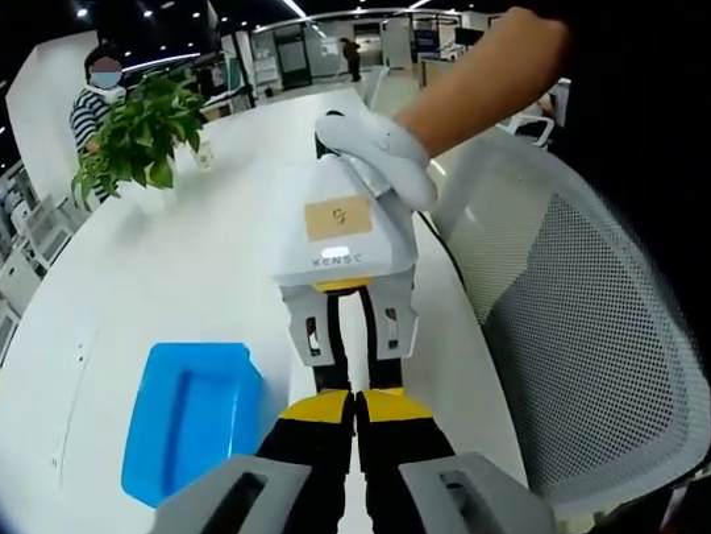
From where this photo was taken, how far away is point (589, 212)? 190 mm
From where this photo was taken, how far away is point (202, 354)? 236 mm
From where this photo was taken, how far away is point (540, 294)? 244 mm
